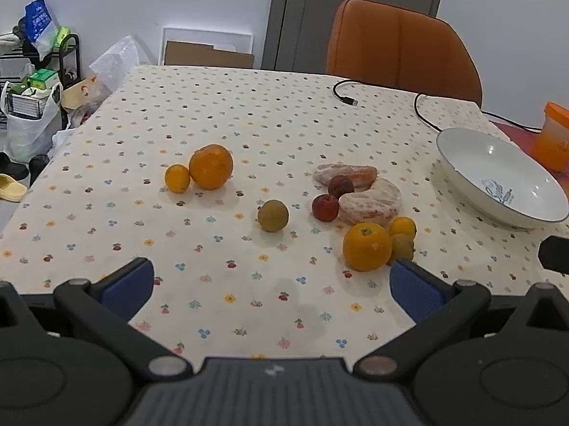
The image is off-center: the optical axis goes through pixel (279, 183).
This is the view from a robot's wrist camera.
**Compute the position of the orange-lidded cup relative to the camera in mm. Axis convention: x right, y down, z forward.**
[519, -84, 492]

